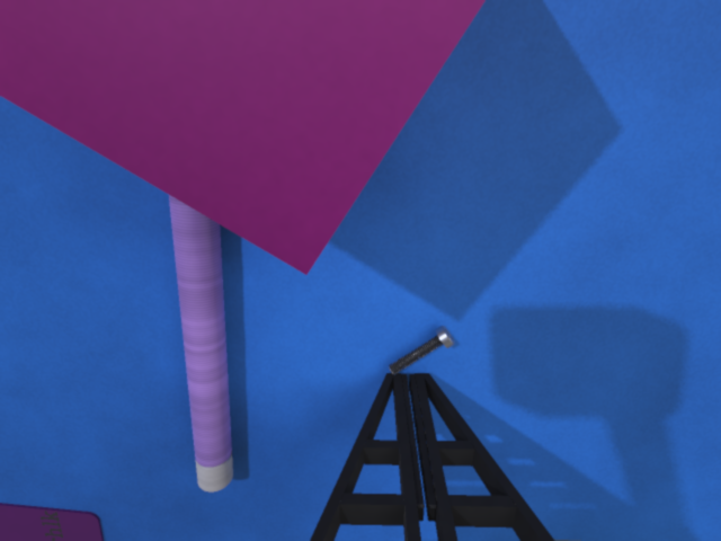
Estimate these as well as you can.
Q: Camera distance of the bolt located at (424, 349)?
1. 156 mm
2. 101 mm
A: 2
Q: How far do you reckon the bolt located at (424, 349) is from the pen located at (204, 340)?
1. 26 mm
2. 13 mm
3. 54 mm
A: 3
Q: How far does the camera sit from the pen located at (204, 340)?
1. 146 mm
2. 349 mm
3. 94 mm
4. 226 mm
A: 3
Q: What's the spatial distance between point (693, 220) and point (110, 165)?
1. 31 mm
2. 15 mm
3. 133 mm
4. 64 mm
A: 3
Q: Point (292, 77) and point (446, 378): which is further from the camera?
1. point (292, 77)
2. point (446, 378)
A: 2
